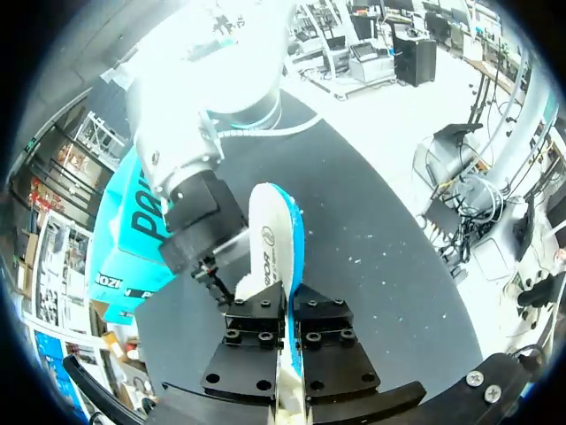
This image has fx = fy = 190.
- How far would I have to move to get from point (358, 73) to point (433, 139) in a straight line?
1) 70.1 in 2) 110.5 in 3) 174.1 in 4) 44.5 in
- 4)
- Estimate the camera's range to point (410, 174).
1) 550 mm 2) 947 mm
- 2)
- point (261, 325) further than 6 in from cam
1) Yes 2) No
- 2)
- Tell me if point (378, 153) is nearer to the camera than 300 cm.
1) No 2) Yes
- 2)
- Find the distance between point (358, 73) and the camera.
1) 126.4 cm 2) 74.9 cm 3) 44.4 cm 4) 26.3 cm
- 1)
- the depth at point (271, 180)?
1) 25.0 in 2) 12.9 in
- 2)
